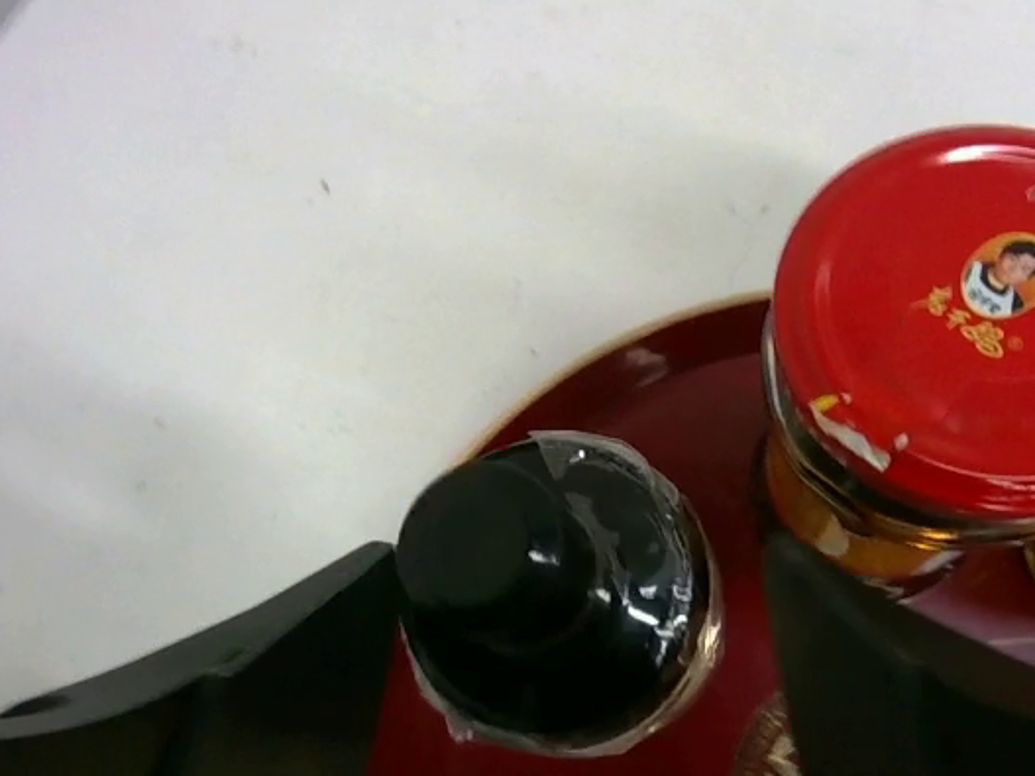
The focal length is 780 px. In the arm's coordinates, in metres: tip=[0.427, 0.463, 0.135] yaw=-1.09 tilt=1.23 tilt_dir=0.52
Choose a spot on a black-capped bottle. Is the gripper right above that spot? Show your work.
Black-capped bottle: at (560, 625)
Spot straight below the gripper: (580, 556)
Gap right in the picture ~ 0.002 m
Gap up in the picture ~ -0.018 m
Picture right, in the arm's axes = (cos(yaw), sin(yaw)) = (cos(-1.09), sin(-1.09)) = (0.462, -0.887)
Picture up, in the arm's axes = (-sin(yaw), cos(yaw)) = (0.887, 0.462)
Move = gap right * picture right + gap up * picture up = 0.002 * (0.462, -0.887) + (-0.018) * (0.887, 0.462) = (-0.015, -0.010) m
New position = tip + move = (0.427, 0.463) + (-0.015, -0.010) = (0.412, 0.453) m
Distance to move = sqrt((-0.015)**2 + (-0.010)**2) = 0.018 m
Lined up (within 0.02 m)? 0.018 < 0.02, so yes
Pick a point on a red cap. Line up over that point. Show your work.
Red cap: at (1002, 311)
Spot straight below the gripper: (580, 556)
Gap right in the picture ~ 0.070 m
Gap up in the picture ~ 0.024 m
Picture right, in the arm's axes = (cos(yaw), sin(yaw)) = (cos(-1.09), sin(-1.09)) = (0.462, -0.887)
Picture up, in the arm's axes = (-sin(yaw), cos(yaw)) = (0.887, 0.462)
Move = gap right * picture right + gap up * picture up = 0.070 * (0.462, -0.887) + 0.024 * (0.887, 0.462) = (0.054, -0.051) m
New position = tip + move = (0.427, 0.463) + (0.054, -0.051) = (0.481, 0.412) m
Distance to move = sqrt(0.054**2 + (-0.051)**2) = 0.074 m
Lined up before moving (within 0.02 m)? 0.074 >= 0.02, so no
